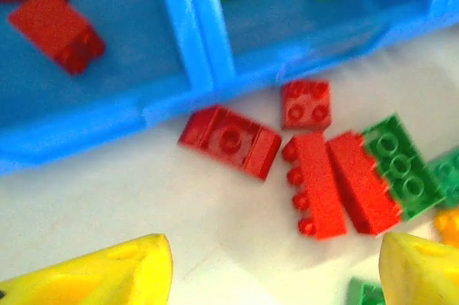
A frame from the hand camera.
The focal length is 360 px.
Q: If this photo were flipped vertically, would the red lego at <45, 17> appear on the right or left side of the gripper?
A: Left.
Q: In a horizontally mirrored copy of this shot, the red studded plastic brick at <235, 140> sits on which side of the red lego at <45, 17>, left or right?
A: Left.
